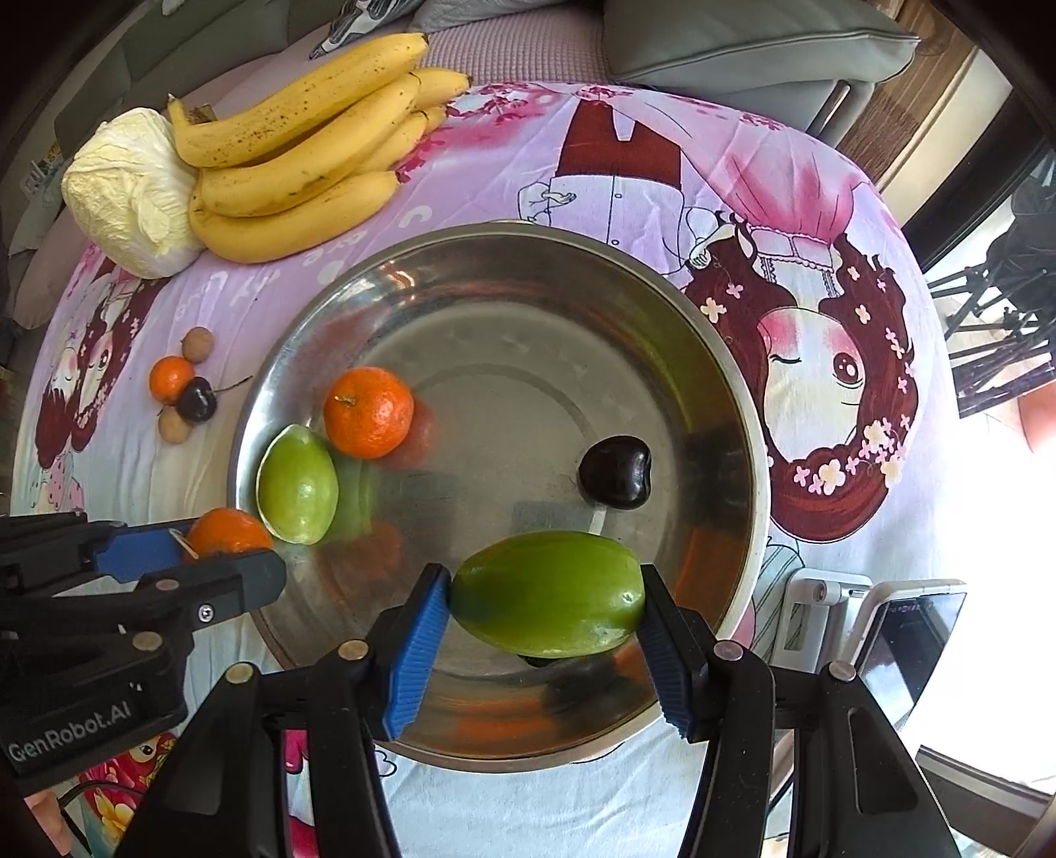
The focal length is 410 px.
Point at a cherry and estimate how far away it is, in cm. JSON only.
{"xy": [615, 472], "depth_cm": 15.3}
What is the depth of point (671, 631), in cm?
8.5
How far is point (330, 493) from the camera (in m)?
0.163
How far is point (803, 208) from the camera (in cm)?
19.1
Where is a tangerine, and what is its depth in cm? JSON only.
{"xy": [367, 412], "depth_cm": 15.2}
